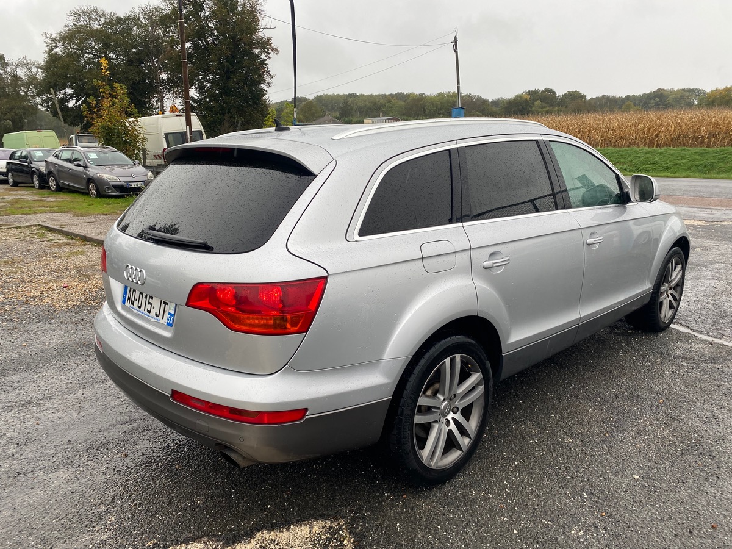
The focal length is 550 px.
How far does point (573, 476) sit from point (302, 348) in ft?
5.53

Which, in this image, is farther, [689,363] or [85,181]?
[85,181]

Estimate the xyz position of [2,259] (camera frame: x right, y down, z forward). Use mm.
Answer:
(-5710, -235, 8656)

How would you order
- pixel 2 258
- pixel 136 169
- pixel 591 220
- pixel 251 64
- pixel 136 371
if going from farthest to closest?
1. pixel 251 64
2. pixel 136 169
3. pixel 2 258
4. pixel 591 220
5. pixel 136 371

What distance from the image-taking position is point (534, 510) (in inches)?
103

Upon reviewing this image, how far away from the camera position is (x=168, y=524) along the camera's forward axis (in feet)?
8.38

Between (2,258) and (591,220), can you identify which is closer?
(591,220)

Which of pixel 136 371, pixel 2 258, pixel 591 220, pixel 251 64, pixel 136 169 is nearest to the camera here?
pixel 136 371

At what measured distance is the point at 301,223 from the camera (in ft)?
7.52

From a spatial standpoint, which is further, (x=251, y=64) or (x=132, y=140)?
(x=251, y=64)

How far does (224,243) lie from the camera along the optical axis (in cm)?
234

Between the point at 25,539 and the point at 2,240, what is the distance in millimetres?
9855

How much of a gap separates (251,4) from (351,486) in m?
49.5

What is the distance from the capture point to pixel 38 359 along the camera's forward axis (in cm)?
454

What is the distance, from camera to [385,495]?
2.77 metres

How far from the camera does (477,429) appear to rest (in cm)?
298

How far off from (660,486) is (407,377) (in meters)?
1.45

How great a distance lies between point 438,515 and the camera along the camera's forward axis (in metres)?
2.61

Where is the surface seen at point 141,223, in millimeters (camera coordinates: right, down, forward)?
(-1161, -263, 2844)

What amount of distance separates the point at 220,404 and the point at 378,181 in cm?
121

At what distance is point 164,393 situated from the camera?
243 cm

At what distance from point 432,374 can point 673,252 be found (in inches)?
126

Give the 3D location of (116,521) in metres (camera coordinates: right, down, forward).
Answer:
(-1.16, 1.16, 2.57)
